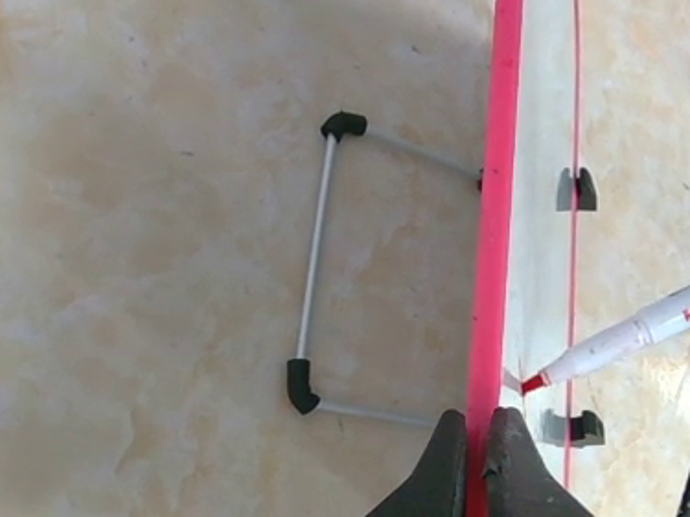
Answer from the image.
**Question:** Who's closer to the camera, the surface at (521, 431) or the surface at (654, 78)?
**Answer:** The surface at (521, 431), I think.

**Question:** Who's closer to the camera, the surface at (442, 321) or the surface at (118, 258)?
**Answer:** The surface at (118, 258), I think.

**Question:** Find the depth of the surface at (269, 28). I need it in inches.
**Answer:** 16.8 in.

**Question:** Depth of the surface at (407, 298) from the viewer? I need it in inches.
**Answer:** It's roughly 16.5 in from the lens.

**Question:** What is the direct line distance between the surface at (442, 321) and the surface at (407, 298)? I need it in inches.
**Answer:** roughly 1.0 in

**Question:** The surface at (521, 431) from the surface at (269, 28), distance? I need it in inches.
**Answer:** The distance is about 13.4 in.

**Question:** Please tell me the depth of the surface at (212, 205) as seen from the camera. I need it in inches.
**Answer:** The depth is 15.2 in.

